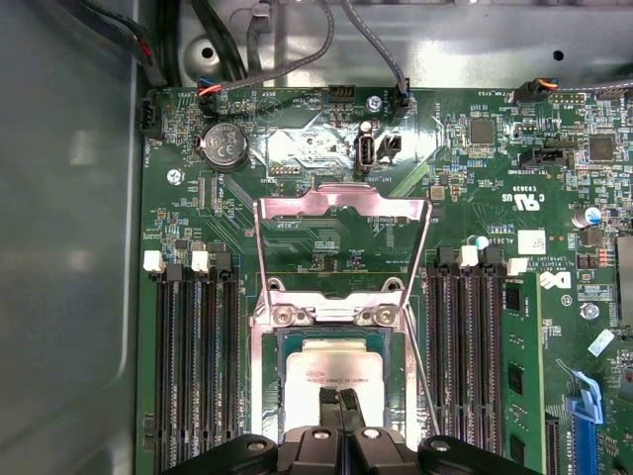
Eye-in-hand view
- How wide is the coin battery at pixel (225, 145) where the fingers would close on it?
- Roughly 22 millimetres.
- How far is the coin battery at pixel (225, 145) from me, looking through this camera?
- The coin battery at pixel (225, 145) sits about 181 millimetres away.
